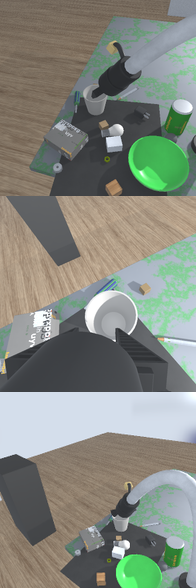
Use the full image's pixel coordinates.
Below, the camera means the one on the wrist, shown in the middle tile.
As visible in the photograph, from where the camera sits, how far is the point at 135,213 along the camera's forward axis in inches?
71.44

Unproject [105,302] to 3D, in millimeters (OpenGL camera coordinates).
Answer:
(17, -17, -244)

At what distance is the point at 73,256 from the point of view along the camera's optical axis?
1545mm

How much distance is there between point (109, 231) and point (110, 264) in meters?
0.62

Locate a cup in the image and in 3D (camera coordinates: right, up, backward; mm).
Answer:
(111, 314), at (34, -50, -283)

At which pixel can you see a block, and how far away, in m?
(145, 289), 0.280 m

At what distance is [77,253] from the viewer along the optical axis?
153.0 cm

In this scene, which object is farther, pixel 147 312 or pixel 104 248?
pixel 104 248

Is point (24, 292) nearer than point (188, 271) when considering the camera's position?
No

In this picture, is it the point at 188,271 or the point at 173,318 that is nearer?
the point at 173,318

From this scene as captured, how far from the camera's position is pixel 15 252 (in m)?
1.85

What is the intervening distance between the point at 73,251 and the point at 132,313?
1441mm

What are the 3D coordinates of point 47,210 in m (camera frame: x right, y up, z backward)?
(-0.429, 0.729, -1.045)

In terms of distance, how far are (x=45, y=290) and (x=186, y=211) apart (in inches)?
92.12

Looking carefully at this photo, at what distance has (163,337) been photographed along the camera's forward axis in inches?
9.29

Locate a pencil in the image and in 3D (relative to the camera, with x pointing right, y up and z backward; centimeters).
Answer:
(189, 343), at (18.8, -10.1, -22.0)

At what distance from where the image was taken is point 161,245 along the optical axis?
1.44 meters

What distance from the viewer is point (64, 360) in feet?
0.17

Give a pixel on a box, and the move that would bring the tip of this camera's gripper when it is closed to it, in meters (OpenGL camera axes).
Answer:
[31,331], offset (-0.141, -0.030, -0.102)

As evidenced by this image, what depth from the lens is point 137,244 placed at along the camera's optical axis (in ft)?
4.98

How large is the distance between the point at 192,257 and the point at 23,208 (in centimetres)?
123.5

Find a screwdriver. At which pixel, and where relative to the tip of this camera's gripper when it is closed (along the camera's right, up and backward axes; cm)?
[107,287], offset (2.6, 6.7, -13.9)
